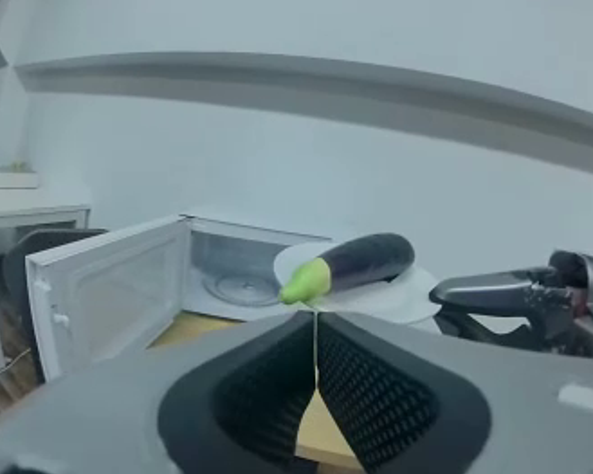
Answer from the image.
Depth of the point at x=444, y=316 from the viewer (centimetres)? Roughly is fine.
That's 21 cm.
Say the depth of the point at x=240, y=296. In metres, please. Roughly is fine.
About 0.74 m.
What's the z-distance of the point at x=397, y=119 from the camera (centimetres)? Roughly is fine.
It's roughly 84 cm from the lens.
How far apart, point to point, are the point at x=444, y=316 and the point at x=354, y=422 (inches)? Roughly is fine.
Best guess: 6 in.
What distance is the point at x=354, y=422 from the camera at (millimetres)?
Its depth is about 93 mm.
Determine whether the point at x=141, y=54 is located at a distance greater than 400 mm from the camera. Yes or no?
Yes
